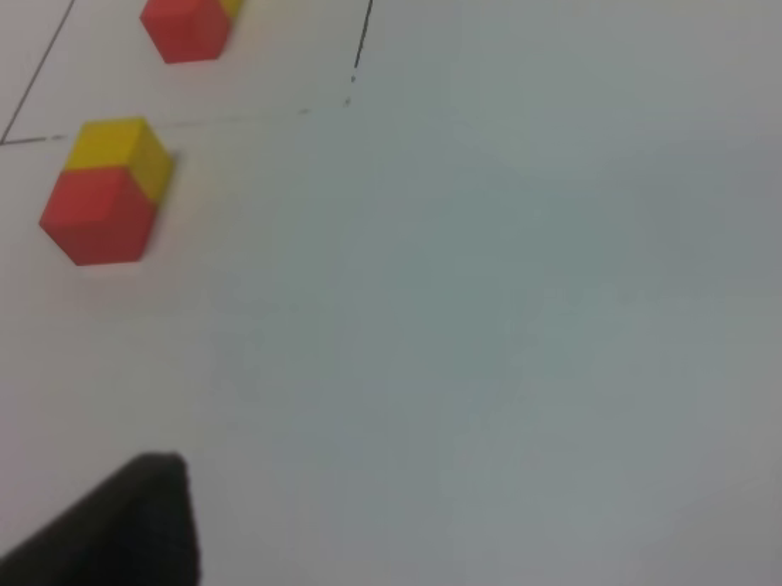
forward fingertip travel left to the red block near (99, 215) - 350 mm
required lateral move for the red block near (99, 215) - left
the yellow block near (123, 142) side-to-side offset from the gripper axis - left 180 mm
